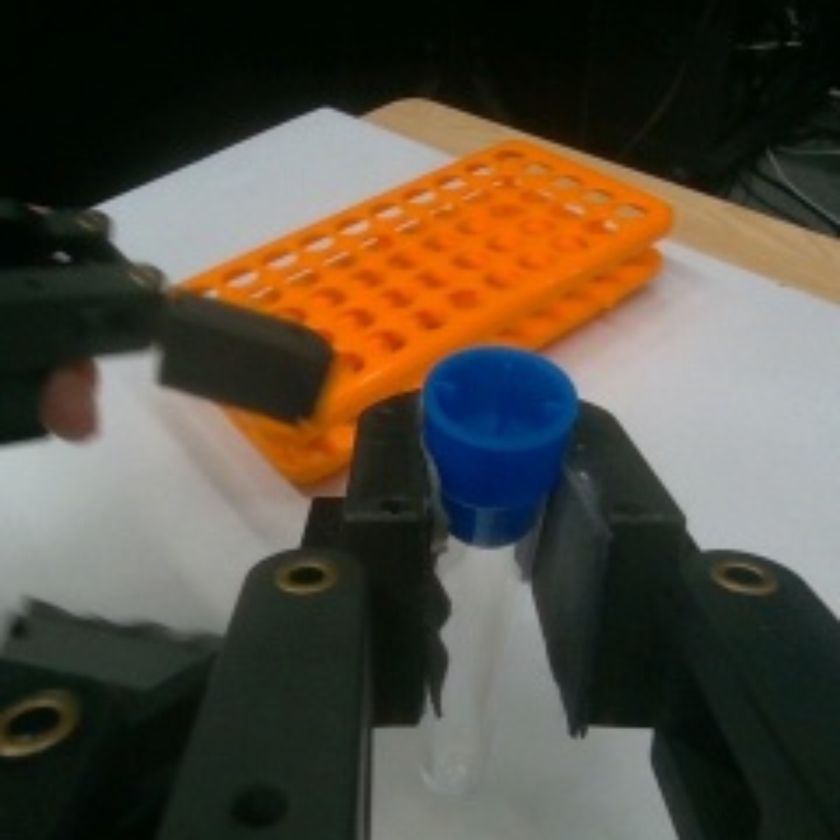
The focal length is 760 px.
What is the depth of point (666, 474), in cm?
32.3
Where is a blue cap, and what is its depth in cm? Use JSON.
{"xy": [502, 404], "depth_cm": 8.6}
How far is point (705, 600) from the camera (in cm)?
6.8
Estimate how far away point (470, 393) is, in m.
0.09
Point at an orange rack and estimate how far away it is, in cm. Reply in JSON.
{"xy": [502, 250], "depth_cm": 38.0}
